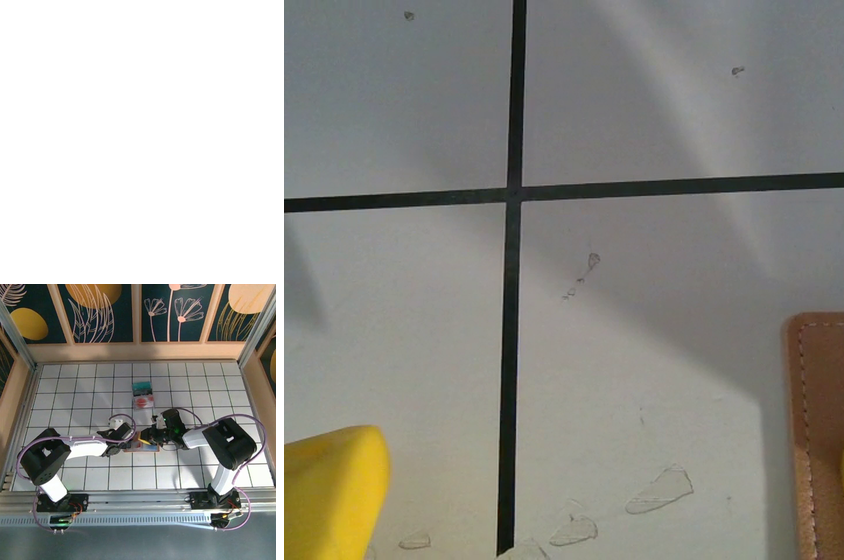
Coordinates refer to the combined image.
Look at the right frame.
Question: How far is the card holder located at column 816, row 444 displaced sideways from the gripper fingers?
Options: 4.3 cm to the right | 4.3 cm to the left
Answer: 4.3 cm to the right

